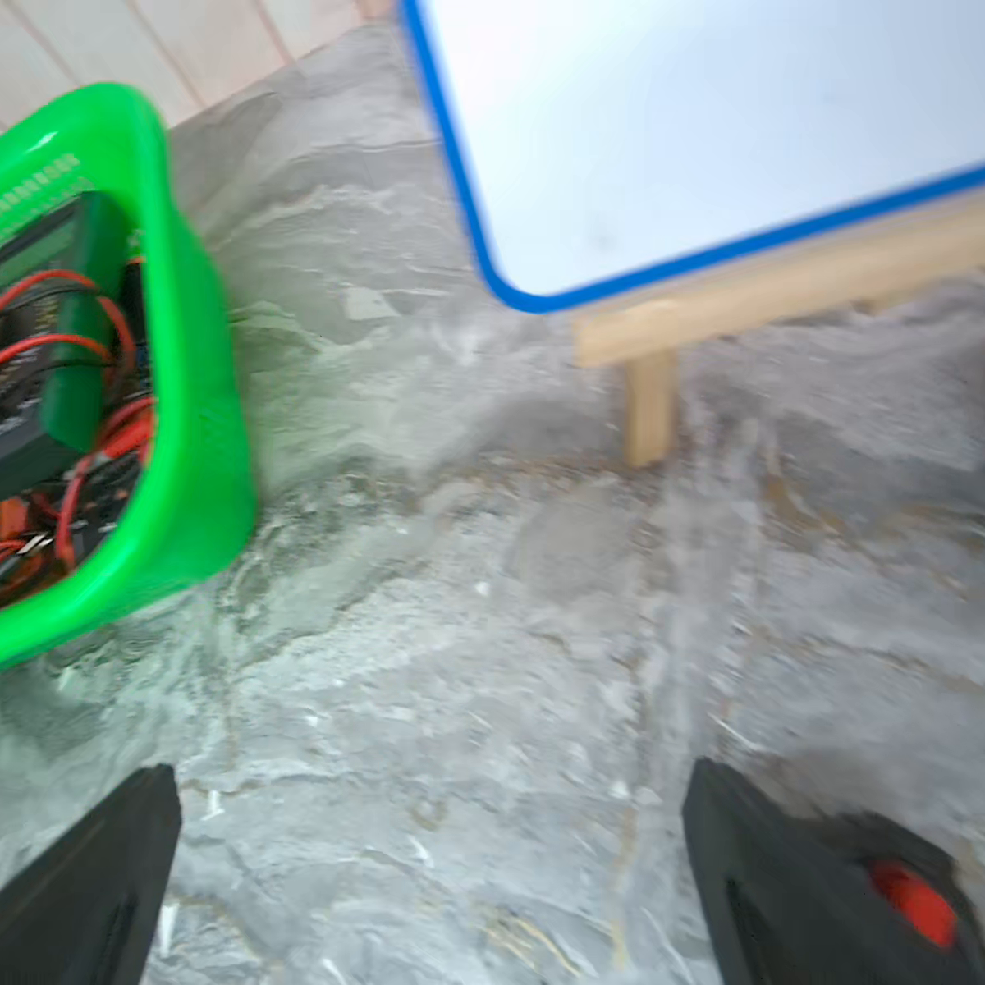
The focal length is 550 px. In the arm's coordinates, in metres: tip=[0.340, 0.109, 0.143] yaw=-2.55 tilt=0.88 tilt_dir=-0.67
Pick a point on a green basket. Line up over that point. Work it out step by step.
Green basket: at (93, 141)
Spot straight below the gripper: (562, 750)
Error right in the image ≈ -0.213 m
Error up in the image ≈ 0.280 m
Image right, in the arm's axes = (cos(yaw), sin(yaw)) = (cos(-2.55), sin(-2.55)) = (-0.830, -0.558)
Image up, in the arm's axes = (-sin(yaw), cos(yaw)) = (0.558, -0.830)
Move = error right × image right + error up × image up = -0.213 × (-0.830, -0.558) + 0.280 × (0.558, -0.830) = (0.333, -0.114) m
Target = tip + move = (0.340, 0.109) + (0.333, -0.114) = (0.673, -0.005) m
Distance to move = √(0.333² + (-0.114)²) = 0.352 m
Lined up before the move (within 0.02 m)? 0.352 ≥ 0.02, so no
